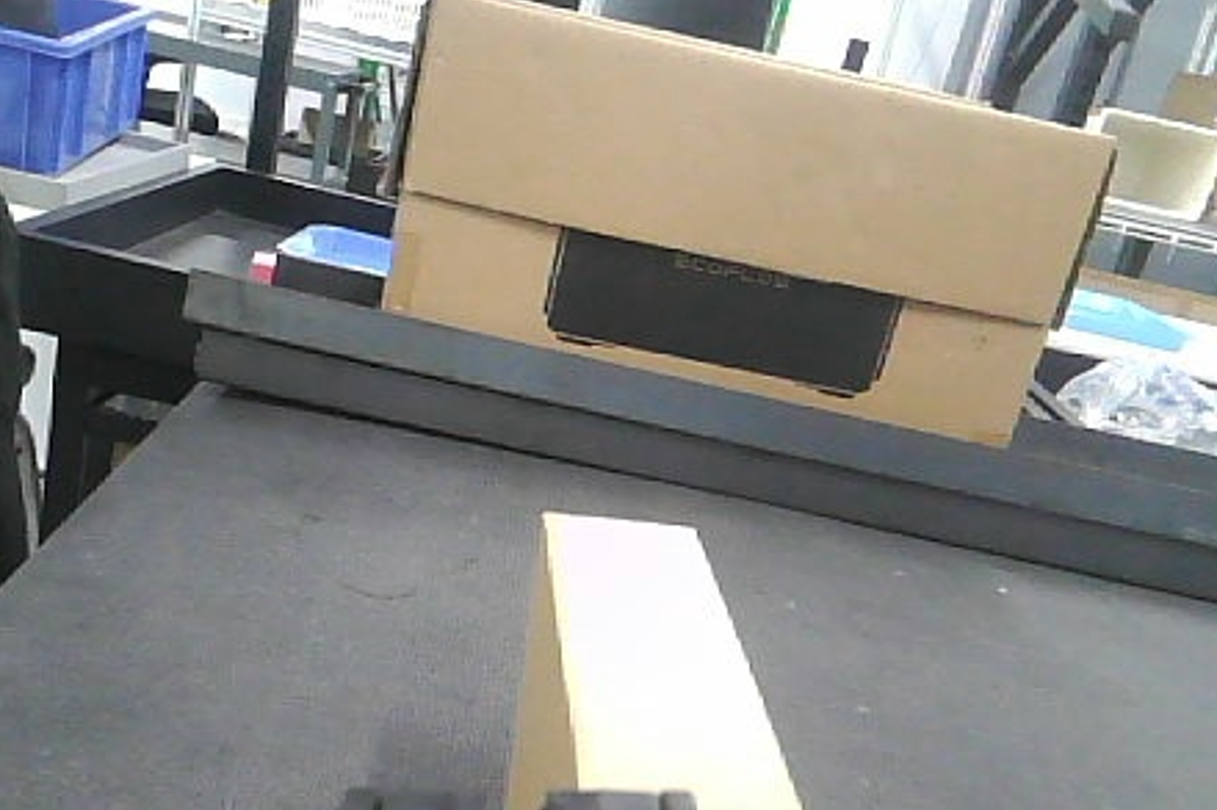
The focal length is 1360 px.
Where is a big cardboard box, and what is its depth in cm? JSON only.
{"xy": [632, 194], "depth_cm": 94.2}
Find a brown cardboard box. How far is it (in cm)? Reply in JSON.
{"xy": [640, 692], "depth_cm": 36.2}
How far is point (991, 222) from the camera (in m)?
0.951
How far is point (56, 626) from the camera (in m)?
0.601
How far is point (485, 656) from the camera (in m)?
0.671
